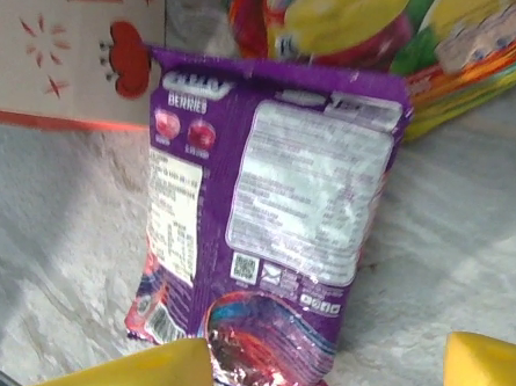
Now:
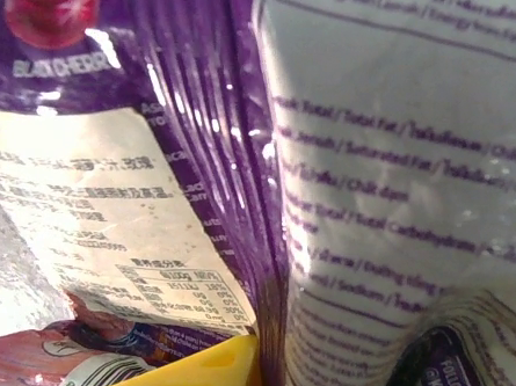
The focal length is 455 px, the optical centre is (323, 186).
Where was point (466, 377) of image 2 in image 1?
on the gripper
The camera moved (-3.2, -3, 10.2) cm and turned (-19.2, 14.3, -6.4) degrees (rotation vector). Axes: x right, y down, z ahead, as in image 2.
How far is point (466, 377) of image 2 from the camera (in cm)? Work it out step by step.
Same point in image 1: it moves with the camera, so can't triangulate
Depth ≈ 6.0 cm
